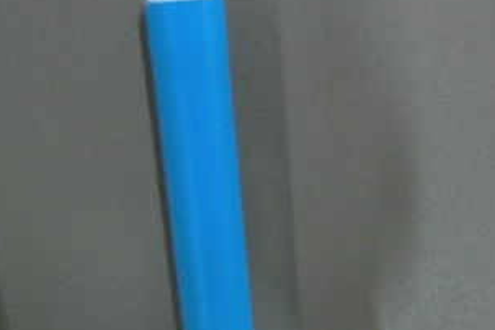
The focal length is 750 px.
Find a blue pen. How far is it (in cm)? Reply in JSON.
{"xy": [183, 4], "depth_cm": 14.6}
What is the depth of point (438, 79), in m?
0.165
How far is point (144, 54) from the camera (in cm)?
16.1
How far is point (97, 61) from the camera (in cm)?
16.1
